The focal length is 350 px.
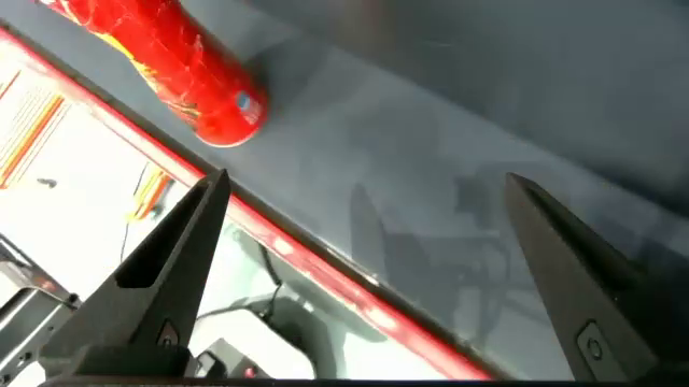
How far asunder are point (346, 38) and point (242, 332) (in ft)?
2.855

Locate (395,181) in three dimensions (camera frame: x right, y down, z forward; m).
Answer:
(0.042, -0.009, 0.272)

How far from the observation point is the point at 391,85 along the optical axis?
0.960 ft

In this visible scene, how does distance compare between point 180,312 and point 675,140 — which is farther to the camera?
point 675,140

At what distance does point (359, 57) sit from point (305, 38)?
2.10 inches

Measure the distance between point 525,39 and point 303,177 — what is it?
218mm

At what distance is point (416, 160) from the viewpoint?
0.900ft

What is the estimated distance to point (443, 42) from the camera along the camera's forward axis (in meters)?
0.297

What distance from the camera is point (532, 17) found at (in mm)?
294

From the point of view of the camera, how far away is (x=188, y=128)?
30.4 cm

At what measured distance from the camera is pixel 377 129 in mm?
284

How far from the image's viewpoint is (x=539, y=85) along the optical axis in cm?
27.8

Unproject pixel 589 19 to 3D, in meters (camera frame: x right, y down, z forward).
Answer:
(0.206, -0.143, 0.287)

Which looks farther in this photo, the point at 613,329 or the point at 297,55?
the point at 297,55

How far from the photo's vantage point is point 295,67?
0.307m

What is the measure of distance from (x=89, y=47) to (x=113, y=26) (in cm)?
23.0

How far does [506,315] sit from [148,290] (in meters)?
0.235

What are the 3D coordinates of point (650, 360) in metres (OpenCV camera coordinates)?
(0.055, 0.030, 0.062)

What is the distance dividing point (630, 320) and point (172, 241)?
104 mm

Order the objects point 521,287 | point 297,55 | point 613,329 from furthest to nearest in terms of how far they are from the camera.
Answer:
point 297,55 → point 521,287 → point 613,329

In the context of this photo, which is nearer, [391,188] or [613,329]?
[613,329]

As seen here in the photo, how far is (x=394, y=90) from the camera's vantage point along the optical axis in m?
0.291

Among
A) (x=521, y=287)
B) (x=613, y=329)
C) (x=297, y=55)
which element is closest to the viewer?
(x=613, y=329)
